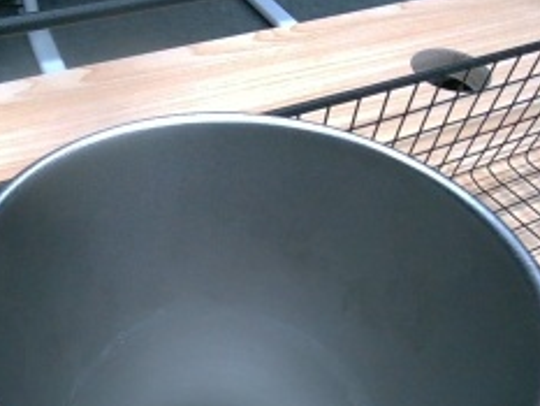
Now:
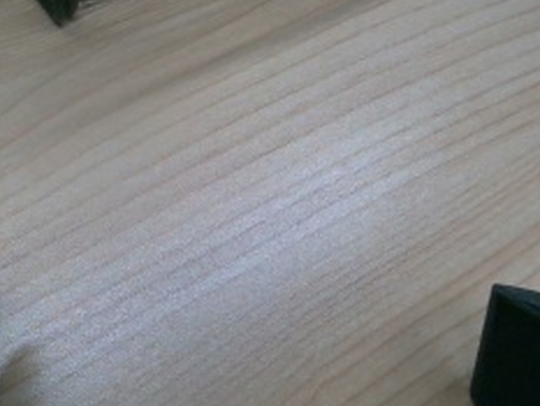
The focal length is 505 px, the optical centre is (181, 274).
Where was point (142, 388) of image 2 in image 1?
out of view
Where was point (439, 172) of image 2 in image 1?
out of view
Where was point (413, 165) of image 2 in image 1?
out of view
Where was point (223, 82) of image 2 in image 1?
out of view
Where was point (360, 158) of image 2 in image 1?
out of view
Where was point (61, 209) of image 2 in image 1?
out of view
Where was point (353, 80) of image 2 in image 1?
out of view
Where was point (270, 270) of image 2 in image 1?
out of view
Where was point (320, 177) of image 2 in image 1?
out of view
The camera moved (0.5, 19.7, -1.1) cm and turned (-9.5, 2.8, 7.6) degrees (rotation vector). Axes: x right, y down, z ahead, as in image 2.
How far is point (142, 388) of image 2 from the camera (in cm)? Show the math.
Same point in image 1: out of view, so can't triangulate
Estimated depth ≈ 9.7 cm
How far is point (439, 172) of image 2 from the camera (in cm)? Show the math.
Same point in image 1: out of view, so can't triangulate
Estimated depth ≈ 12.0 cm
